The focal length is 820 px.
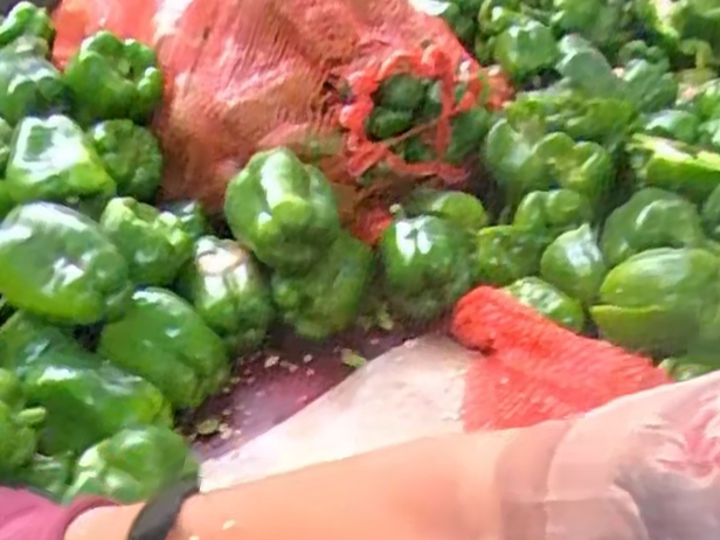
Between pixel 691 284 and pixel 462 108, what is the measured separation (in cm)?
34.7

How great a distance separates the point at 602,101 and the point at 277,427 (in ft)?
1.523

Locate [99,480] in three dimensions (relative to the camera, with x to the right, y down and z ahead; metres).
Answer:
(-0.176, 0.143, 0.549)

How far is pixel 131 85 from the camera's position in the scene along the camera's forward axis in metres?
0.821

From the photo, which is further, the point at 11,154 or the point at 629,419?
the point at 11,154

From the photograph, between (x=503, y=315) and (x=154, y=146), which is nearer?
(x=503, y=315)

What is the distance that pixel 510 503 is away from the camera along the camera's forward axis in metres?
0.295

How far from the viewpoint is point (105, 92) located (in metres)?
0.808

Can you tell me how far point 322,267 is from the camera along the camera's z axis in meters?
0.744

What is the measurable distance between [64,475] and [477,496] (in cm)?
36.9

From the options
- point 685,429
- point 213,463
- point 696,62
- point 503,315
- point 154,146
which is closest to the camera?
point 685,429

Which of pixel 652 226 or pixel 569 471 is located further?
pixel 652 226

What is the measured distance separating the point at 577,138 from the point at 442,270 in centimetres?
21.2

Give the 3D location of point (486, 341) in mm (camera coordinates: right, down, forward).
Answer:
(107, 61, 703)

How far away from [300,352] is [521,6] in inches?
23.53

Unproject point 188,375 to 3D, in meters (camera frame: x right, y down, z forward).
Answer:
(-0.140, 0.087, 0.665)

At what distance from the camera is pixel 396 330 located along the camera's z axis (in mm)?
764

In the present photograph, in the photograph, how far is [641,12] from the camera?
3.747 feet

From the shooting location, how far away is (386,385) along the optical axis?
0.702 metres

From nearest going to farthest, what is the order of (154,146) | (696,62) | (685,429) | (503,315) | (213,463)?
(685,429) → (213,463) → (503,315) → (154,146) → (696,62)

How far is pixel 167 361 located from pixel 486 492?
0.405 m

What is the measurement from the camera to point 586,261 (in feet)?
2.375

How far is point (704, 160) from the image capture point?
0.815 meters
